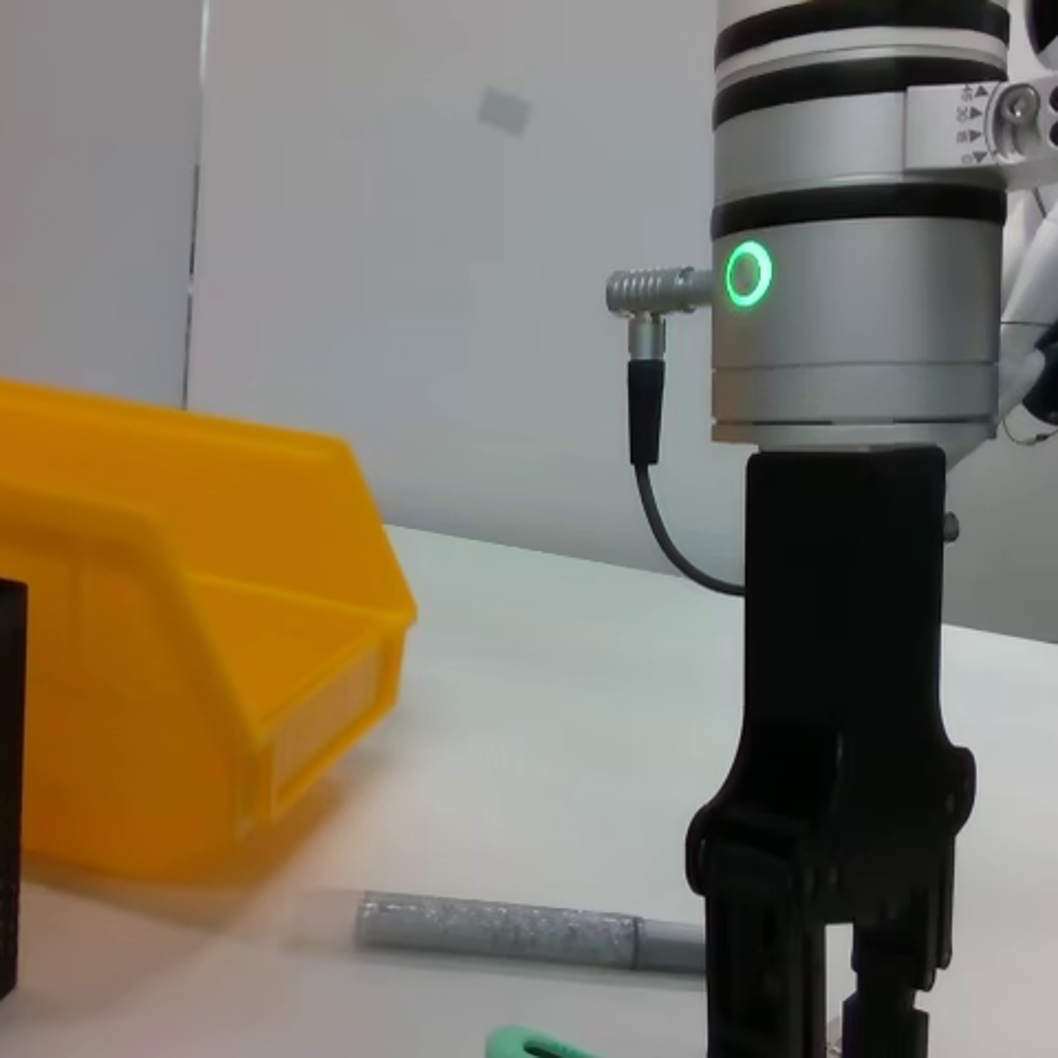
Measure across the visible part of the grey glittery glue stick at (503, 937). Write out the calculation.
Real size ≈ 1.5 cm
Endpoints: (502, 959), (507, 904)
Size in pixels = sqrt((507 - 502)^2 + (959 - 904)^2) = 55 px
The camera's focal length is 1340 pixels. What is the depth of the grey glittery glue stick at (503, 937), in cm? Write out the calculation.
Depth = focal length * real size / size in pixels = 1340 * 1.5 / 55 = 36.5 cm
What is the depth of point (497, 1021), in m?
0.362
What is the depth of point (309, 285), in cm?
87.2
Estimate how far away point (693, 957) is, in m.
0.389
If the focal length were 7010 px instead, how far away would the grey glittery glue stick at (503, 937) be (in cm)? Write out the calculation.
Depth = focal length * real size / size in pixels = 7010 * 1.5 / 55 = 191.2 cm
